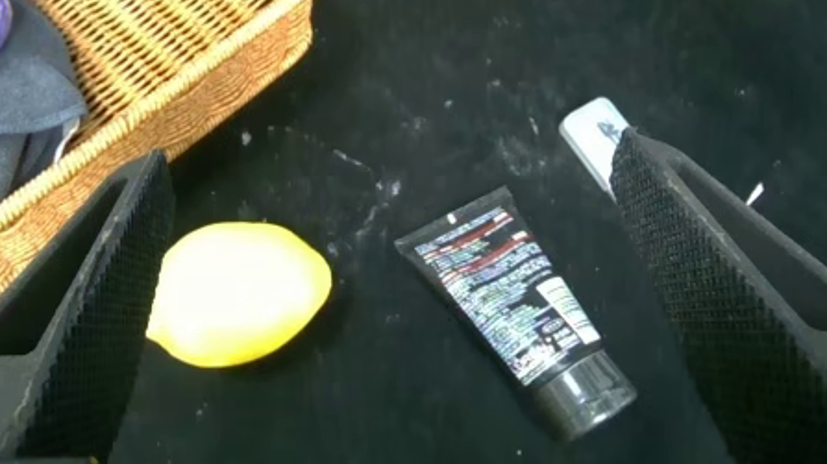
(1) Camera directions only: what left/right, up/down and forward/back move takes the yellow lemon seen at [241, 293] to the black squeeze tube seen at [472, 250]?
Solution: right: 115 mm / up: 11 mm / forward: 64 mm
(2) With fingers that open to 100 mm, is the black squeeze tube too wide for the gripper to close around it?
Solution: no
